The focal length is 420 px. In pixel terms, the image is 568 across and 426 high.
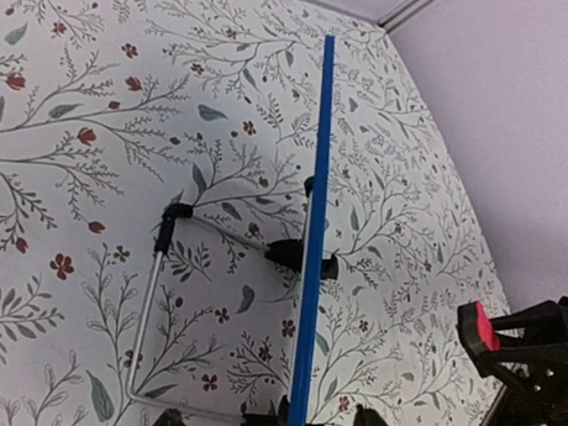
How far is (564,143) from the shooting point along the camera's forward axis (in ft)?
2.142

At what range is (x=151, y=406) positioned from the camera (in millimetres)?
257

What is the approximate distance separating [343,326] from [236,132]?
219 millimetres

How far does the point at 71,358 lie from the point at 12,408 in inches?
2.02

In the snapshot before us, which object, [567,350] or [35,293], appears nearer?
[35,293]

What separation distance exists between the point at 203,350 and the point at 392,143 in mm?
437

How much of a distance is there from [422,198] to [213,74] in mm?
368

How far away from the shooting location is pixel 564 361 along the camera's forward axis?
0.880 feet

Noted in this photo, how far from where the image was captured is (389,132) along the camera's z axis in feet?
2.048

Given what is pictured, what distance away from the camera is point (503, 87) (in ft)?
2.344

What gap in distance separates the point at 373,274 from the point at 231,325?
20.3 cm

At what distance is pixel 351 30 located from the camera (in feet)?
2.247

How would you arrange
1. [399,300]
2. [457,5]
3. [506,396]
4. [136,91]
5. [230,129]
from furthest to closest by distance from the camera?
[457,5] → [506,396] → [399,300] → [230,129] → [136,91]

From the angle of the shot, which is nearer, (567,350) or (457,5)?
(567,350)

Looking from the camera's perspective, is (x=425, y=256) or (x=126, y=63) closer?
(x=126, y=63)

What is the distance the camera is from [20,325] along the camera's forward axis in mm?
220

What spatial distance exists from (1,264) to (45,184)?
0.217ft

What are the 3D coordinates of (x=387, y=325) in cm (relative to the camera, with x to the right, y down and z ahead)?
(11.6, 12.6, 45.2)

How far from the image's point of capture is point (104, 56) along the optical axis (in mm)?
332

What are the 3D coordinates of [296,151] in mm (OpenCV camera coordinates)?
(14, -67, 456)

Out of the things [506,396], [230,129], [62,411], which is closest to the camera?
[62,411]

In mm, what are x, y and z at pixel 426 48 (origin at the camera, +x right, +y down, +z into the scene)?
(302, -345, 808)

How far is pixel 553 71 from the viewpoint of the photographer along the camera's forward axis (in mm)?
641
